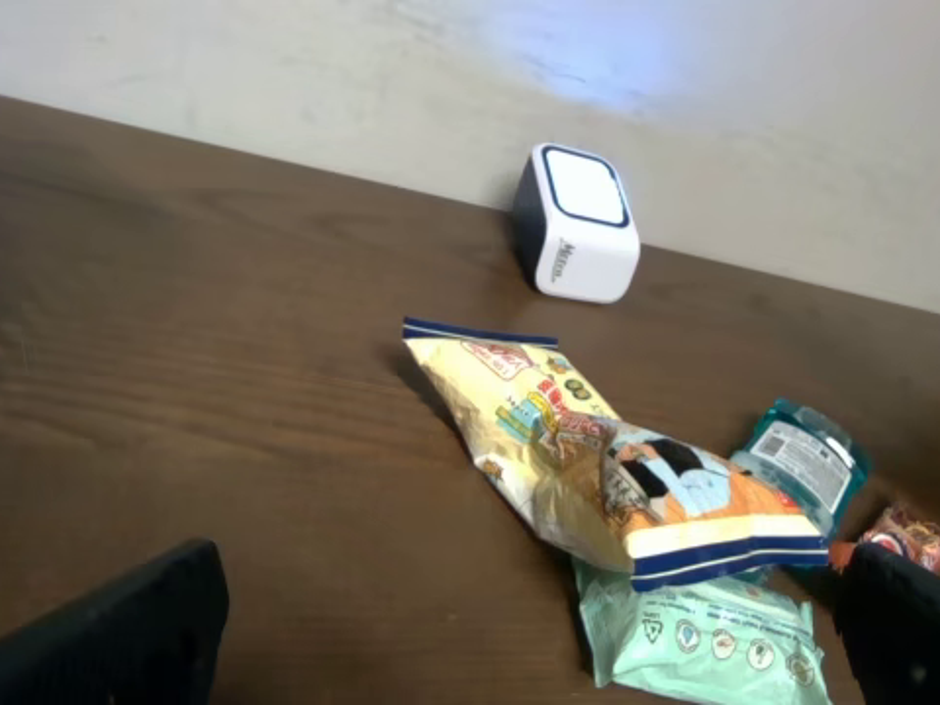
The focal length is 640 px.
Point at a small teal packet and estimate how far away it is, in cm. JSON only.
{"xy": [707, 643], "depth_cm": 26.1}
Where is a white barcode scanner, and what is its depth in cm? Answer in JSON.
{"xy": [576, 241], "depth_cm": 49.0}
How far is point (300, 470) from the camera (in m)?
0.296
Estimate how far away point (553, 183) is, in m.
0.513
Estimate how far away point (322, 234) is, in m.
0.472
